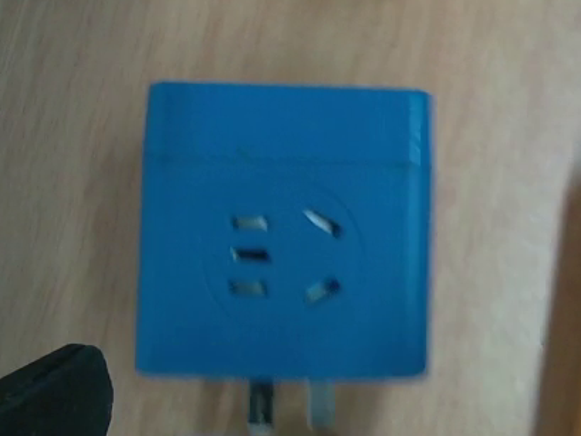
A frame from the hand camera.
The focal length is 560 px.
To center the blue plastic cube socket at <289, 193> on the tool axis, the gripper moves 1.6 centimeters left and 2.2 centimeters up.
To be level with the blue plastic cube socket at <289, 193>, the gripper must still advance 2.6 centimeters.
